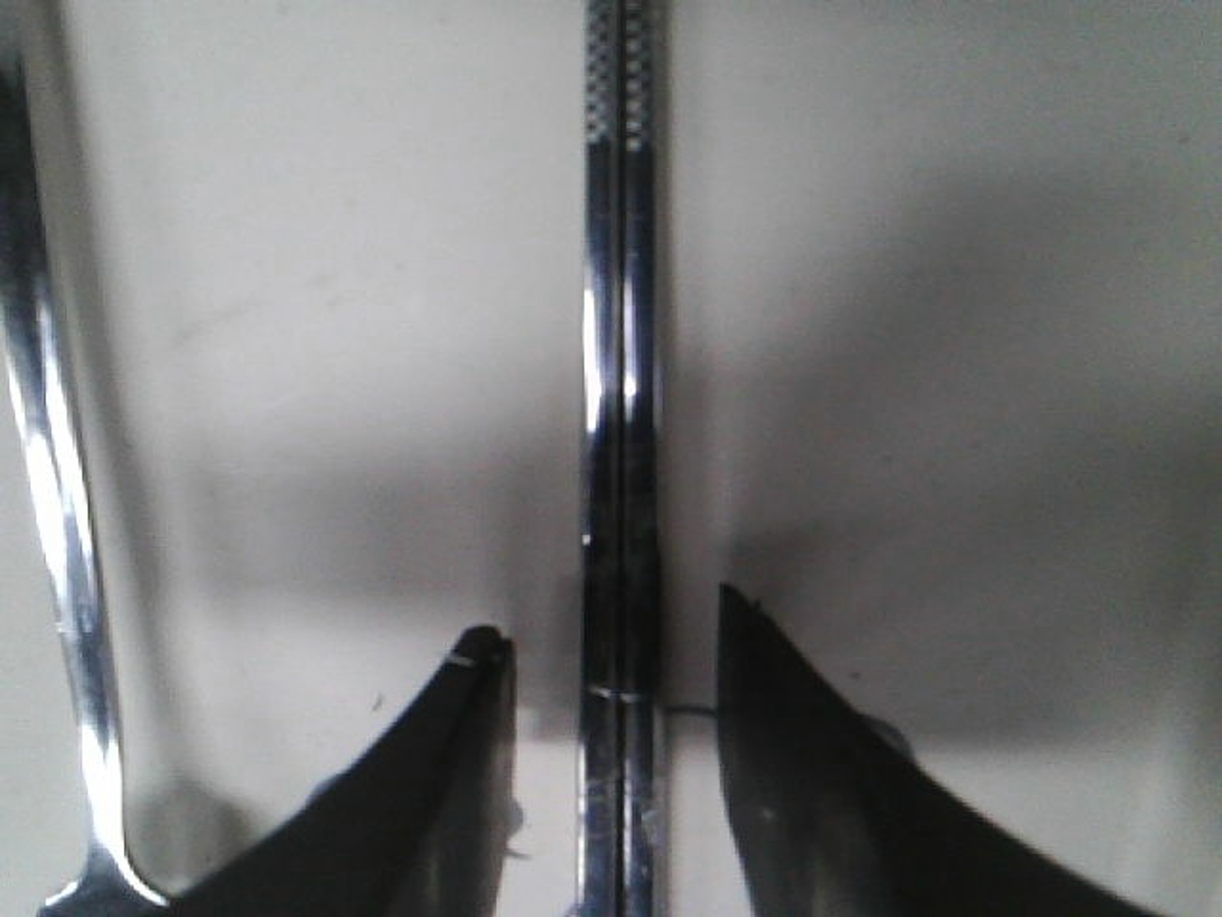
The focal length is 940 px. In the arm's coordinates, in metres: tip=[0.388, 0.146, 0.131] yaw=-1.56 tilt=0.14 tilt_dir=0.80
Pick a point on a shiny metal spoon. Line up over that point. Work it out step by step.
Shiny metal spoon: at (107, 889)
Spot straight below the gripper: (637, 646)
Gap right in the image ≈ -0.071 m
Gap up in the image ≈ -0.029 m
Image right, in the arm's axes = (cos(yaw), sin(yaw)) = (cos(-1.56), sin(-1.56)) = (0.011, -1.000)
Image up, in the arm's axes = (-sin(yaw), cos(yaw)) = (1.000, 0.011)
Move = gap right * image right + gap up * image up = -0.071 * (0.011, -1.000) + (-0.029) * (1.000, 0.011) = (-0.030, 0.071) m
New position = tip + move = (0.388, 0.146) + (-0.030, 0.071) = (0.358, 0.217) m
Distance to move = sqrt((-0.030)^2 + 0.071^2) = 0.077 m
Lined up before moving (within 0.02 m)? 0.077 >= 0.02, so no
